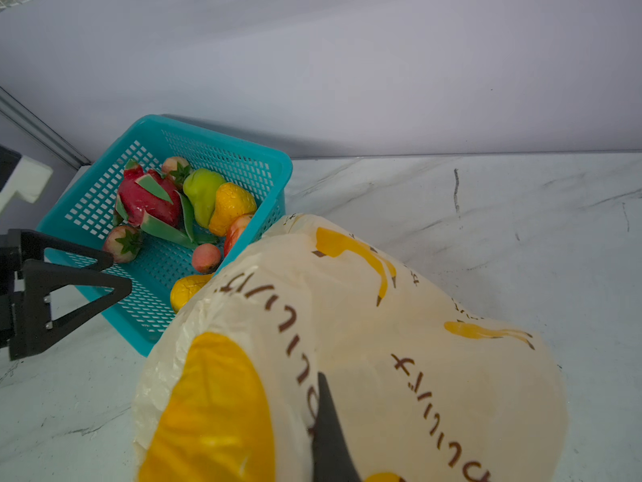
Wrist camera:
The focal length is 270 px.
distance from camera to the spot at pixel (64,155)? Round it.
24 inches.

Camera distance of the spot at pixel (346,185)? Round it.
17 inches.

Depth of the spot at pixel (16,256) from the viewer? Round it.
8 inches.

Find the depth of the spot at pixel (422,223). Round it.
15 inches.

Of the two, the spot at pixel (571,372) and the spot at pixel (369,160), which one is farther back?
The spot at pixel (369,160).

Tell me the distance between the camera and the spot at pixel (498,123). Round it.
15 inches.

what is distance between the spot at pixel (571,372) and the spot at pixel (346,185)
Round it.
13 inches.

